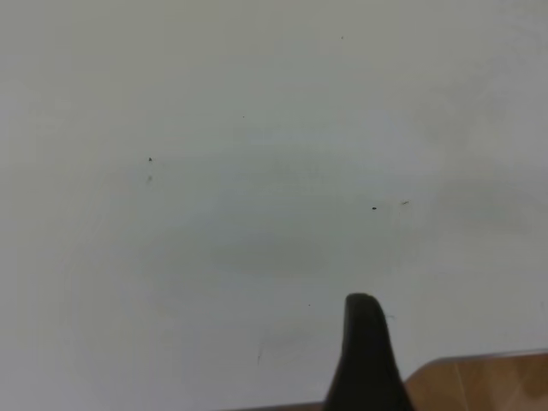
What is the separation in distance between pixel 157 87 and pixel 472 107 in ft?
1.017

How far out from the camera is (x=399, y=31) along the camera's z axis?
556 millimetres

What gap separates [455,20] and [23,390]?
0.536 metres

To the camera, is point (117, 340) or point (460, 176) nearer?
point (117, 340)

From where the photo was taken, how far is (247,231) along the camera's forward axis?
0.459 metres

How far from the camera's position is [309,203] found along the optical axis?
47.1cm

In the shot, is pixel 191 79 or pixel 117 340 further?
pixel 191 79

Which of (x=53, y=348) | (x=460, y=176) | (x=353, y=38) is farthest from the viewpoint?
(x=353, y=38)

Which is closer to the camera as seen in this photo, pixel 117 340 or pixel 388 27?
pixel 117 340

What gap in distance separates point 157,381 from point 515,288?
0.298 m

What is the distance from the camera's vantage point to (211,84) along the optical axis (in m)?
0.528

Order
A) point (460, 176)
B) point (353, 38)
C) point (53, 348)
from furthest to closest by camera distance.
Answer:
point (353, 38) > point (460, 176) > point (53, 348)

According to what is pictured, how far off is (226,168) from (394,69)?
20.2 centimetres

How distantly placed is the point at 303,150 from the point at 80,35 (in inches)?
10.64

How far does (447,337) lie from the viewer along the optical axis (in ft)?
1.379

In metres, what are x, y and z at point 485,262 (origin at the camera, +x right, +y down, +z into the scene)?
(0.174, 0.043, 0.447)

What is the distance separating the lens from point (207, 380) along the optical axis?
16.01 inches

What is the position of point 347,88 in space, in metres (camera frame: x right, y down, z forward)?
(0.067, -0.123, 0.525)

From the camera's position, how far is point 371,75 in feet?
1.746

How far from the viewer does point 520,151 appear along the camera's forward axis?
49.4cm

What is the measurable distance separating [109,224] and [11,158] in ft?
0.392

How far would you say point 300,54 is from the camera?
545mm

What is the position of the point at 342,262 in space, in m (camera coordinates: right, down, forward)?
(0.054, 0.043, 0.447)
